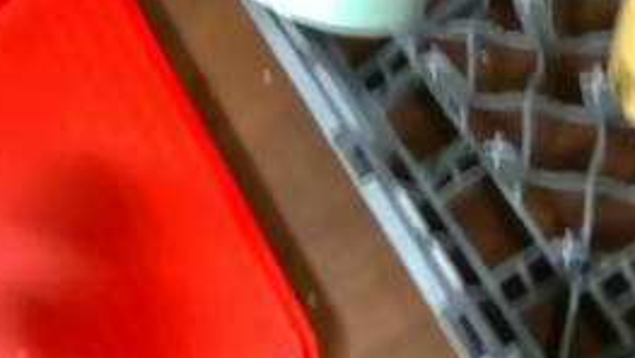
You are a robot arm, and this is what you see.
the spot at column 486, row 25 depth (from camera) ... 0.445 metres
far object the spot at column 604, row 318 vs the spot at column 22, row 320 ... the spot at column 22, row 320
less depth (the spot at column 141, row 156 vs the spot at column 551, row 209) ... the spot at column 551, row 209
measured distance the spot at column 604, row 318 to the spot at column 22, row 320 ... 0.391 metres
the spot at column 573, row 73 observed depth ... 0.432 metres
the spot at column 406, row 25 distance to camera ... 0.410 metres
straight-line distance the spot at column 486, row 25 to the spot at column 406, row 25 ... 0.061 metres
estimated 3D distance, the spot at column 573, row 73 to the spot at column 141, row 156 ... 0.288 metres
